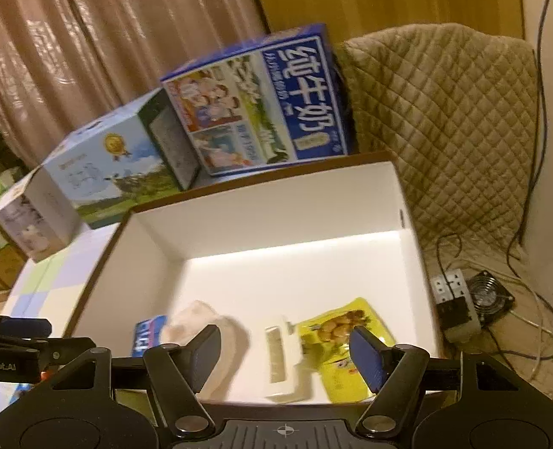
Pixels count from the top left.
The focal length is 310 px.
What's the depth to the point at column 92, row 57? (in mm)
1174 millimeters.
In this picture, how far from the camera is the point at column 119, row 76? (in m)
1.267 meters.
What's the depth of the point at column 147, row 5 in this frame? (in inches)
42.9 inches.
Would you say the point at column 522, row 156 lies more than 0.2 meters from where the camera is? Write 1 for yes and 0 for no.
1
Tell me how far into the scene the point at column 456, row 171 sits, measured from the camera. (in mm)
568 millimeters.
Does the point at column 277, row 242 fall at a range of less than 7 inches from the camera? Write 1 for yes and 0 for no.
0
